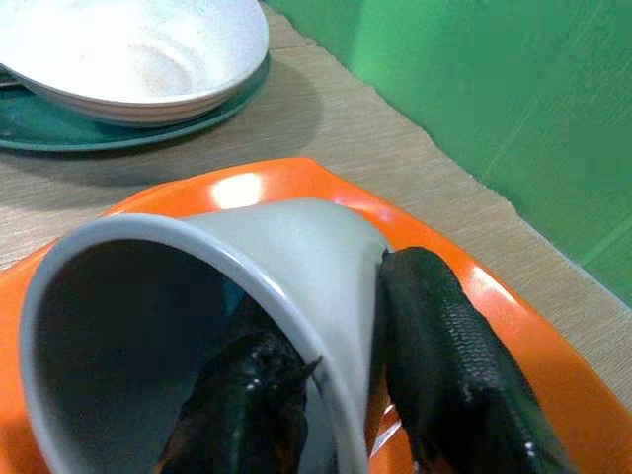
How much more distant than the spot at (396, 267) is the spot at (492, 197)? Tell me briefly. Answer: Looks like 19.4 centimetres.
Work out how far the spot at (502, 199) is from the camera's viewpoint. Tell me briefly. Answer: About 27.4 centimetres from the camera.
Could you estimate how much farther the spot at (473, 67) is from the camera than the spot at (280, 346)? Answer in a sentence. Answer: Depth difference is 20.1 centimetres.
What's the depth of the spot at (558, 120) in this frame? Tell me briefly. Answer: 22.9 centimetres, roughly.
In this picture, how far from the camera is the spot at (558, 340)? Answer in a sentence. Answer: It's about 15.4 centimetres away.
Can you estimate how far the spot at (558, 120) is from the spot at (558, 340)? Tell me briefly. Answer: Looks like 13.8 centimetres.
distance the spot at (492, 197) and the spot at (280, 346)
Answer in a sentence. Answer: My estimate is 25.1 centimetres.
